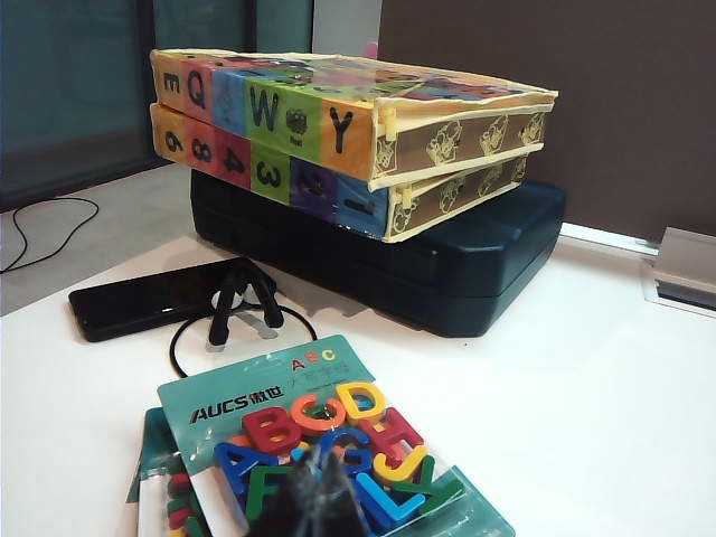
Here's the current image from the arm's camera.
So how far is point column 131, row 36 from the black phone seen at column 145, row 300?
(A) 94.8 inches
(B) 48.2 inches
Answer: A
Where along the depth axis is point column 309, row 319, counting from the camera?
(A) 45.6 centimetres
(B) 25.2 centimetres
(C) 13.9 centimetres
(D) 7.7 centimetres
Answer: A
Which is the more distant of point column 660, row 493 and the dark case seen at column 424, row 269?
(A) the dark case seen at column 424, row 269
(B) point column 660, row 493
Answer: A
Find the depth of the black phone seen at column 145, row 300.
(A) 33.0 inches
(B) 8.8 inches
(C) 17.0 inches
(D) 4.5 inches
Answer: C
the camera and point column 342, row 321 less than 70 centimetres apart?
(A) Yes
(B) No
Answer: A
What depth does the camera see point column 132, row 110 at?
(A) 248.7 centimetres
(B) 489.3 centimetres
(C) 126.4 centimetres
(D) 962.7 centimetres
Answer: A
